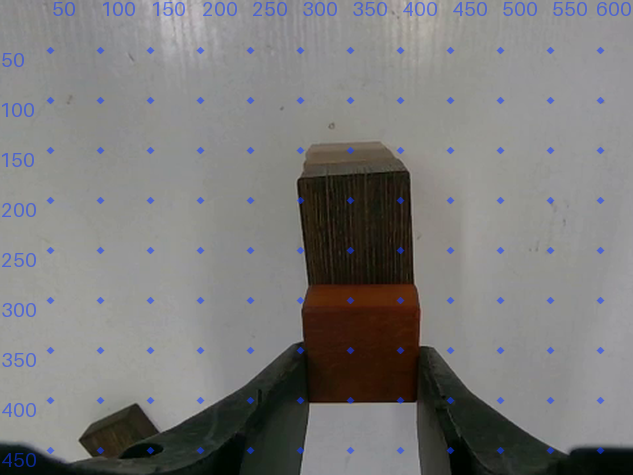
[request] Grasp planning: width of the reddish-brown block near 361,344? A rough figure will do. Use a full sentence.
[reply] The breadth of the reddish-brown block near 361,344 is about 3 centimetres.
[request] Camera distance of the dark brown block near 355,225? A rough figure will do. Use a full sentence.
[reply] Judging by eye, the dark brown block near 355,225 is 14 centimetres from the camera.
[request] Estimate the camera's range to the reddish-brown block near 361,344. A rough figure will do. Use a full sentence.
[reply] Judging by eye, the reddish-brown block near 361,344 is 13 centimetres from the camera.
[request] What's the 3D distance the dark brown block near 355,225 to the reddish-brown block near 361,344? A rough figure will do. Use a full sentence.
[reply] The 3D distance between the dark brown block near 355,225 and the reddish-brown block near 361,344 comes to 3 centimetres.
